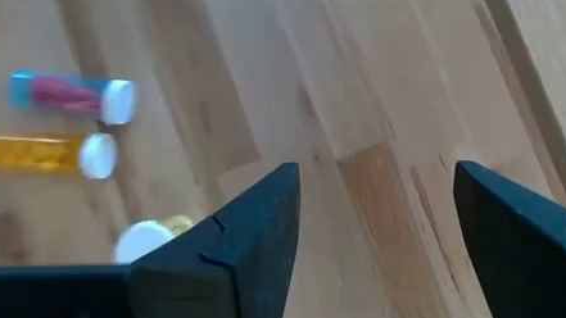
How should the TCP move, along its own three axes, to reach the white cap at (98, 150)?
0.152 m left, then 0.051 m down, then 0.117 m forward
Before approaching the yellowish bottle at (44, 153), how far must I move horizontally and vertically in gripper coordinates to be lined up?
0.186 m left, then 0.055 m down
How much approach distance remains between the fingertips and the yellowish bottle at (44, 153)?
0.119 m
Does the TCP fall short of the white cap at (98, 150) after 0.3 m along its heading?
nope
